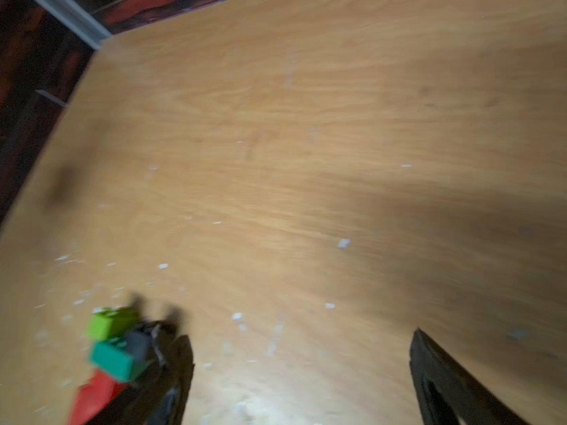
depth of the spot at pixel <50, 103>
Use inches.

Roughly 24.3 inches.

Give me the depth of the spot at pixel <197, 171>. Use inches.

Roughly 11.5 inches.

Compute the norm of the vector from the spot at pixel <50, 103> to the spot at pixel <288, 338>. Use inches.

Roughly 31.5 inches.

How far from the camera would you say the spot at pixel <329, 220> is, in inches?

Roughly 7.5 inches.

